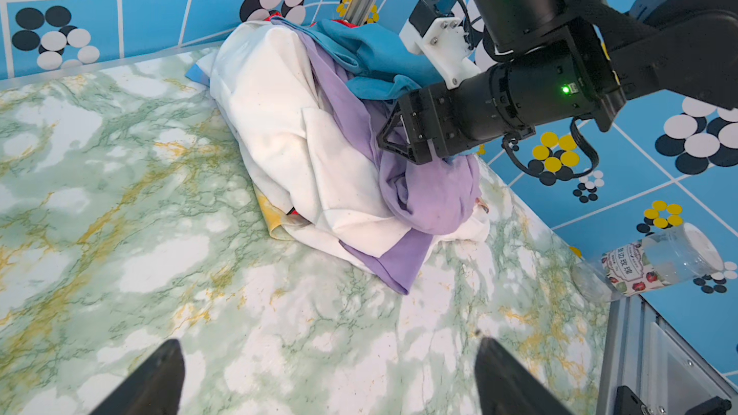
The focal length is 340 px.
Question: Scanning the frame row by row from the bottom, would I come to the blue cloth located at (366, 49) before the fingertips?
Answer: no

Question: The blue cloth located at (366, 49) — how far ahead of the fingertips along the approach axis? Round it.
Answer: 0.40 m

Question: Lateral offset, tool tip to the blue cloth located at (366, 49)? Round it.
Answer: right by 0.06 m

